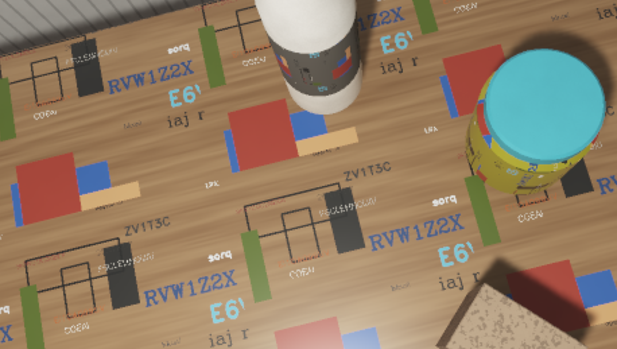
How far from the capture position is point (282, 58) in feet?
1.464

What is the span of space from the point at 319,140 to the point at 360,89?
0.052 m

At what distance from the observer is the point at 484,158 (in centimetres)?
45.9

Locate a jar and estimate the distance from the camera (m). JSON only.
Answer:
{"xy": [534, 121], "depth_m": 0.414}

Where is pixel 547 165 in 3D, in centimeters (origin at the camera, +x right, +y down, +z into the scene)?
(15.2, -0.6, 42.3)

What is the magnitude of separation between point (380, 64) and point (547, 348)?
25.4cm

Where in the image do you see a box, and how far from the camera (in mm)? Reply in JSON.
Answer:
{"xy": [512, 348], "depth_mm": 391}

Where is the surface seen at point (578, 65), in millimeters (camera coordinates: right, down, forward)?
(170, -69, 420)

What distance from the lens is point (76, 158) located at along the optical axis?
54.5 cm

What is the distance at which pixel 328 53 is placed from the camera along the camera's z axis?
0.425 m

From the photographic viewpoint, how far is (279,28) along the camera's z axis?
39.8 cm

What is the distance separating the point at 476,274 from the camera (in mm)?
488

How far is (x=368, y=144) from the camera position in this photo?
52.1 cm

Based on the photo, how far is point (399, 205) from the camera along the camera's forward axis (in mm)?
507
